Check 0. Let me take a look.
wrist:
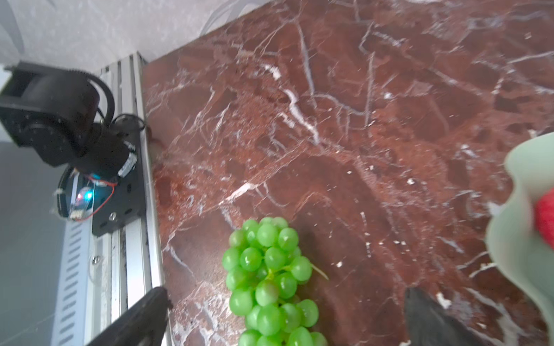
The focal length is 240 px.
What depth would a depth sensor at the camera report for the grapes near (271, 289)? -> 7.6 inches.
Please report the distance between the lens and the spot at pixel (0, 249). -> 14.1 inches.
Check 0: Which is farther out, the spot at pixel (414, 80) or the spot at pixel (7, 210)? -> The spot at pixel (7, 210).
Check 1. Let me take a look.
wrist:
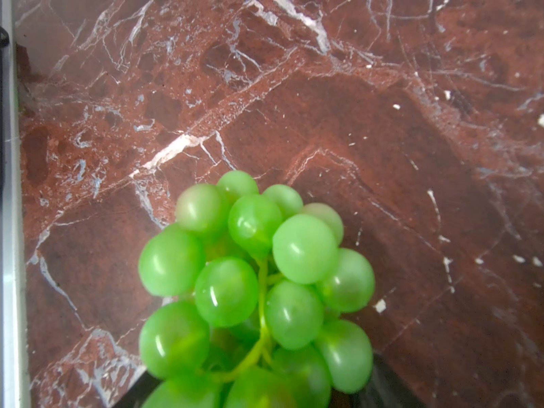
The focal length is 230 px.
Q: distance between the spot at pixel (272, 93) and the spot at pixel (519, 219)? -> 5.4 inches.
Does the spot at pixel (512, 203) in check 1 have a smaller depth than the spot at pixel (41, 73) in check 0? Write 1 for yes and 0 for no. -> 1
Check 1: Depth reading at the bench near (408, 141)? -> 4.8 inches.
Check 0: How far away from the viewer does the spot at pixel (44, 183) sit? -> 16.0 inches.
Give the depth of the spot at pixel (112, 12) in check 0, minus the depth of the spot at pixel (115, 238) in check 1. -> 14.0 inches.
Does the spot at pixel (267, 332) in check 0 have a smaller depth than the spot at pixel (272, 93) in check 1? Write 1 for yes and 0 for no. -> 0
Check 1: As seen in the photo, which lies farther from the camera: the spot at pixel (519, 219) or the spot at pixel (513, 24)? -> The spot at pixel (513, 24).
